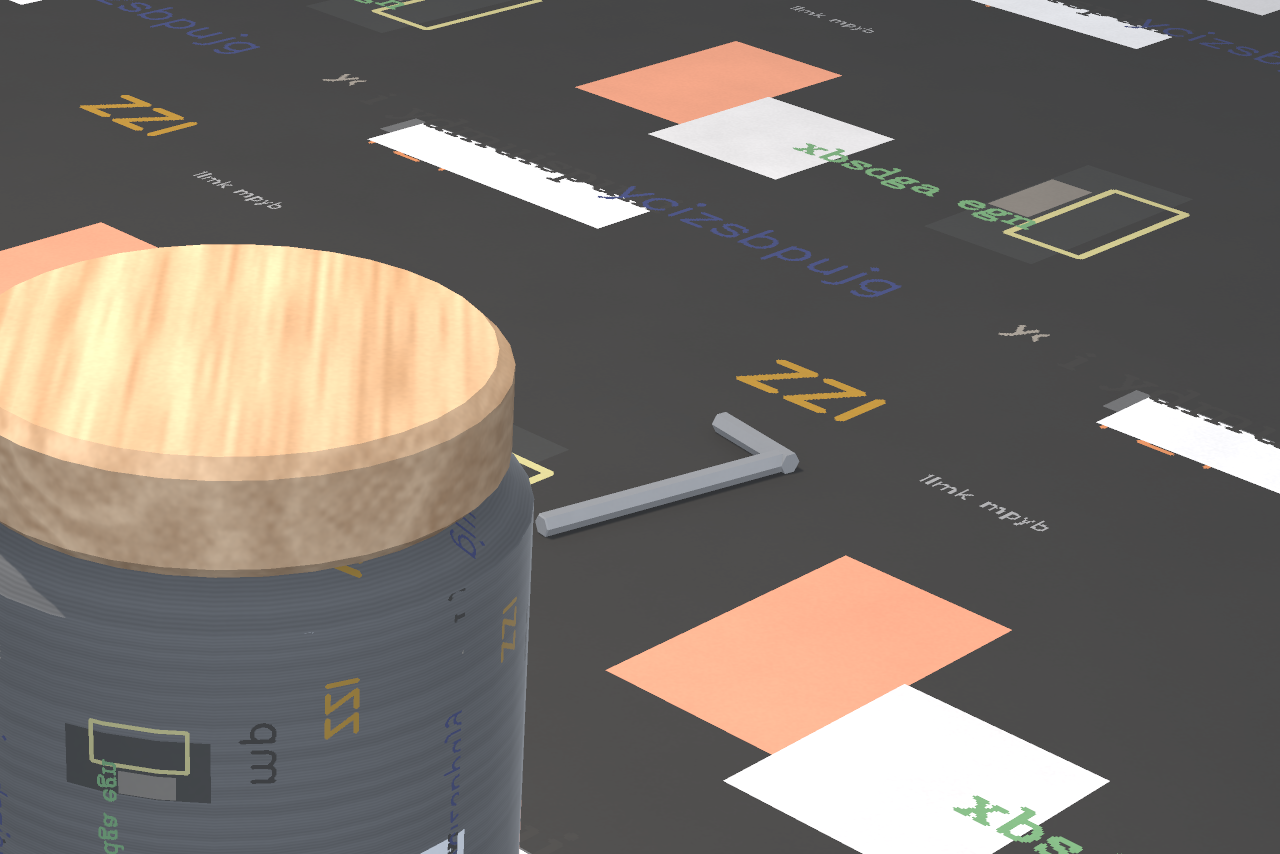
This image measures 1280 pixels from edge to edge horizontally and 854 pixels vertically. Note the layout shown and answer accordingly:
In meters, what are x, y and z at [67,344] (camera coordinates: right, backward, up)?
(-0.068, -0.360, 0.010)

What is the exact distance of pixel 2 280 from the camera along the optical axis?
0.664 m

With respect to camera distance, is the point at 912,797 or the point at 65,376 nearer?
the point at 65,376

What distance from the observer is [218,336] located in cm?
36.5

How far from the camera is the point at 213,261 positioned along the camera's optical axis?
0.386 meters

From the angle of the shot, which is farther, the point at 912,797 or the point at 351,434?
the point at 912,797

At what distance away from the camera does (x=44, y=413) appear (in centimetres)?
34.2

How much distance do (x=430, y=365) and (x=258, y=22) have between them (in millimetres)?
500

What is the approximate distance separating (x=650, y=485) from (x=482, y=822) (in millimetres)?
212

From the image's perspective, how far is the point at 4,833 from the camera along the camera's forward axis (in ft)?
1.179

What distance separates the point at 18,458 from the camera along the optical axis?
340mm

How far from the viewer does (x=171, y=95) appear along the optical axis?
78.2 cm

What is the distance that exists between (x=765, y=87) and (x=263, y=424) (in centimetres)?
48.5

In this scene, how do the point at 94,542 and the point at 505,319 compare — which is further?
the point at 505,319

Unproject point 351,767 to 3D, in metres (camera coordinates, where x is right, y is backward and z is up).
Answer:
(-0.033, -0.351, -0.039)

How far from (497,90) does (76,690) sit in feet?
1.546

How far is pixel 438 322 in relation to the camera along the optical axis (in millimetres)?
372
